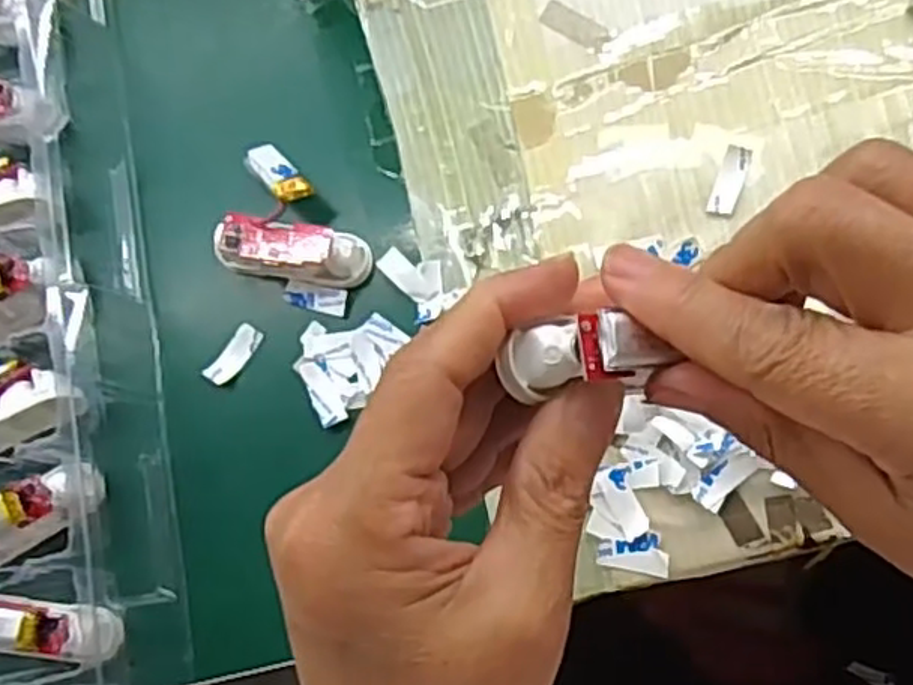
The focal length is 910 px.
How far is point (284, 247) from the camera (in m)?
0.34
